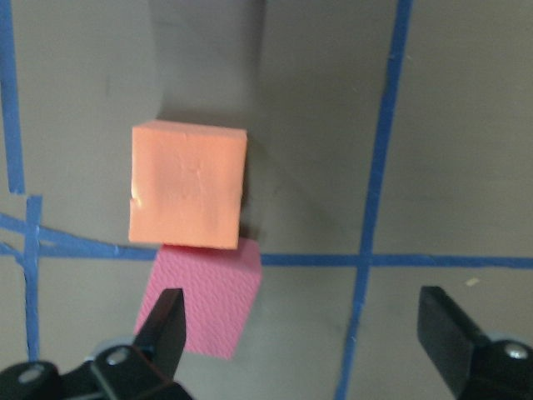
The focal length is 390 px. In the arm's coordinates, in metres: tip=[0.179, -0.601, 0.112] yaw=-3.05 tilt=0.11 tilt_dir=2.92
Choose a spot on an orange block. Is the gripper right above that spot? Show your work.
Orange block: pixel (187, 171)
Going straight down, the gripper lands at: (276, 215)
Offset right in the image ≈ -0.051 m
Offset up in the image ≈ 0.042 m
Image right, in the arm's axes = (cos(yaw), sin(yaw)) = (cos(-3.05), sin(-3.05)) = (-0.996, -0.091)
Image up, in the arm's axes = (-sin(yaw), cos(yaw)) = (0.091, -0.996)
Move = offset right × image right + offset up × image up = -0.051 × (-0.996, -0.091) + 0.042 × (0.091, -0.996) = (0.055, -0.037) m
Target = tip + move = (0.179, -0.601) + (0.055, -0.037) = (0.234, -0.638) m
Distance to move = √(0.055² + (-0.037)²) = 0.066 m
Lined up (within 0.02 m)? 0.066 ≥ 0.02, so no
